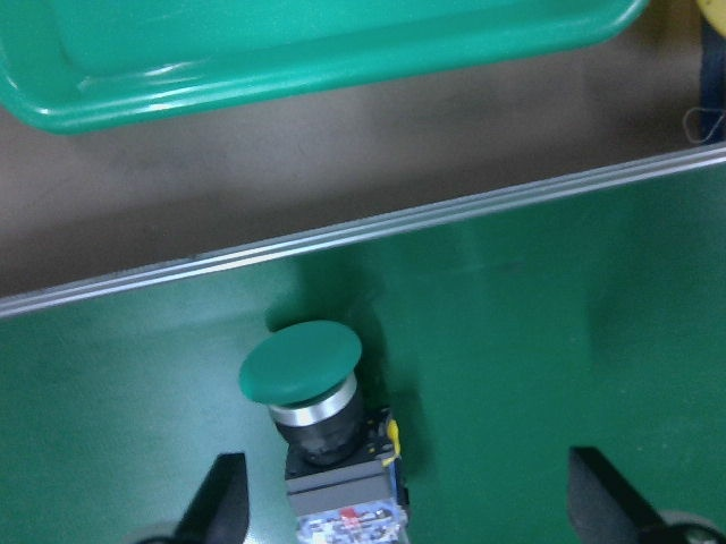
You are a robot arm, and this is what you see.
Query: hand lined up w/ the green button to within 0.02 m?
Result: no
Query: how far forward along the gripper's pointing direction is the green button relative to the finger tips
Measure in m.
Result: 0.009
